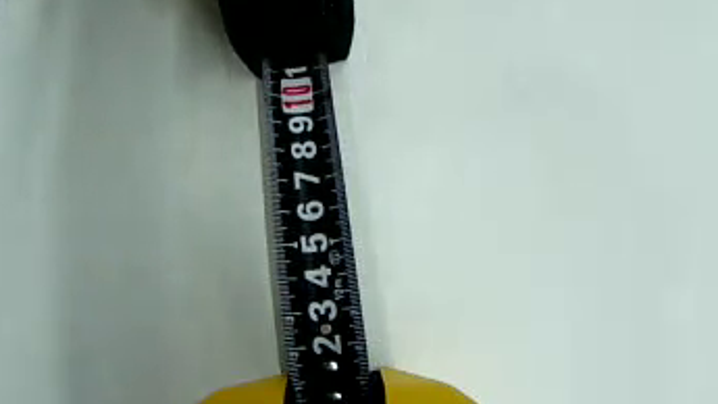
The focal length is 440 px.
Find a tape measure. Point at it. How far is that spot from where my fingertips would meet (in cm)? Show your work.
Where the fingertips would meet: pixel (351, 370), depth ≈ 12.5 cm
Tape measure: pixel (315, 273), depth ≈ 12.0 cm
Ahead = object depth − fingertip depth = 12.0 − 12.5 = -0.5 cm
Right of the fingertips ≈ -1.0 cm
Down from the fingertips ≈ -3.3 cm
Distance = √(ahead² + right² + down²) = √((-0.5)² + (-1.0)² + (-3.3)²) = 3.5 cm
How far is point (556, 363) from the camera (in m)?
0.122
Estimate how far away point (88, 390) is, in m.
0.125
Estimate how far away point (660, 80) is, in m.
0.154
